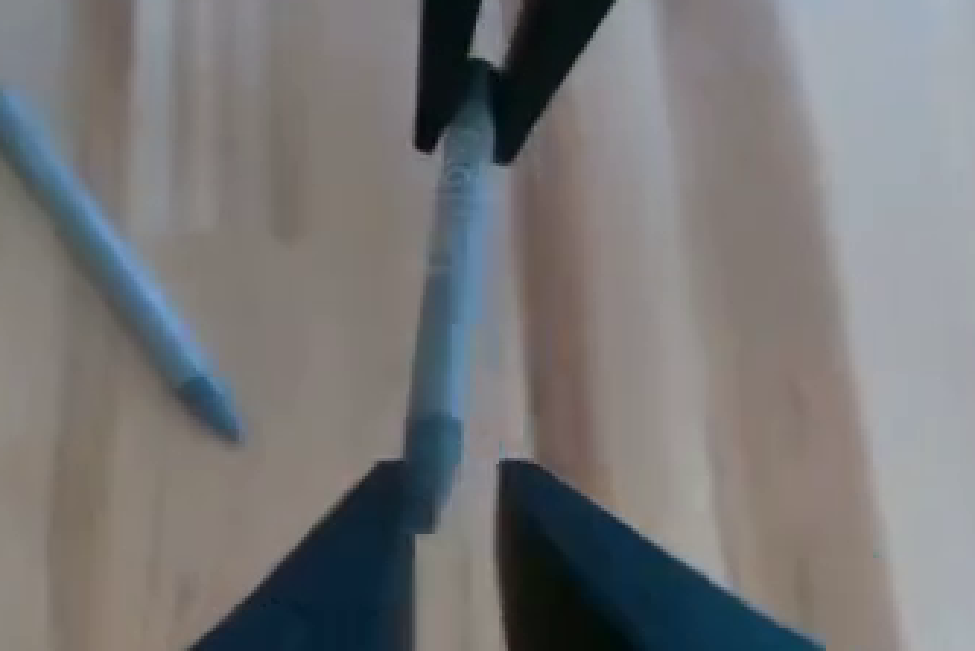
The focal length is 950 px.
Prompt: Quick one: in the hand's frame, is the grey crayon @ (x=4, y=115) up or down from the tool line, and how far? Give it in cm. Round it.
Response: It's 3 cm up.

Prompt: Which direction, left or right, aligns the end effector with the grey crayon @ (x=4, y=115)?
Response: I'd say left.

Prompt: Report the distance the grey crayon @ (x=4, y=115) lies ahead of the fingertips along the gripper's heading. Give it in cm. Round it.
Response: Looks like 10 cm.

